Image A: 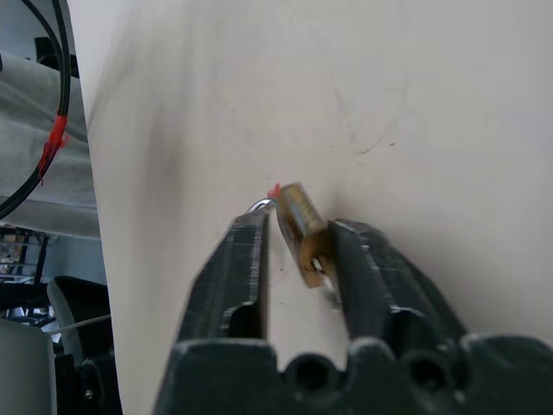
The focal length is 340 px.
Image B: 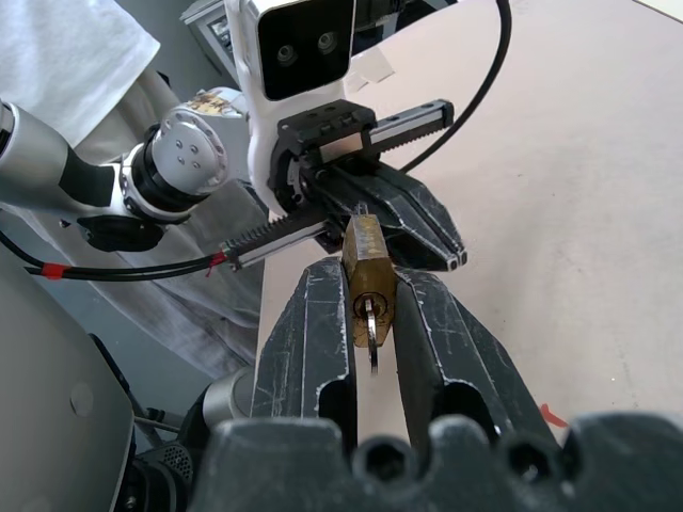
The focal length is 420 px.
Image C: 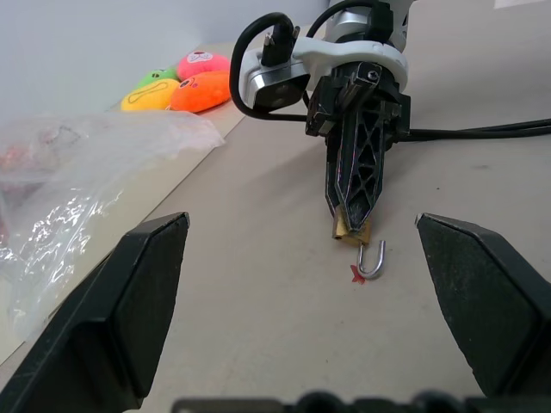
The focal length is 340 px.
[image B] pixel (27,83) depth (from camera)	50.5 centimeters.
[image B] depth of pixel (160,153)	28.5 centimeters.
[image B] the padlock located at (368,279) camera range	9.0 centimeters.
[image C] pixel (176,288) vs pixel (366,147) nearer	Pixel (176,288).
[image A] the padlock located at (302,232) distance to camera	10.0 centimeters.
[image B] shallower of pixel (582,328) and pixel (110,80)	Pixel (582,328).
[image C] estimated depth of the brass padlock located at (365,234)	21.9 centimeters.
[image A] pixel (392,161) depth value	10.5 centimeters.
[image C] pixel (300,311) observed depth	19.7 centimeters.
